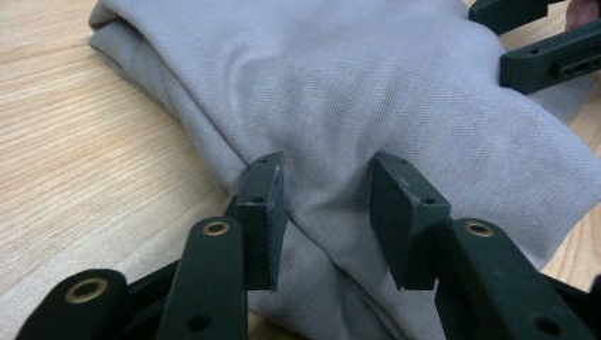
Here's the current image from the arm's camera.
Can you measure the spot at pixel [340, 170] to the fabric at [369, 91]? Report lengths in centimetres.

Close to 3.1 centimetres.

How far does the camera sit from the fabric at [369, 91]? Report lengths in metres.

The depth is 0.109 metres.

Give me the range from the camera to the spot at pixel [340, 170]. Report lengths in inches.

I'd say 3.9 inches.

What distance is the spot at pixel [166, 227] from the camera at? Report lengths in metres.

I'd estimate 0.106 metres.

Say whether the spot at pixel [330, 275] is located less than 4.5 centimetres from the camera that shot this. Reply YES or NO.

NO

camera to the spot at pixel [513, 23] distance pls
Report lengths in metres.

That's 0.173 metres.

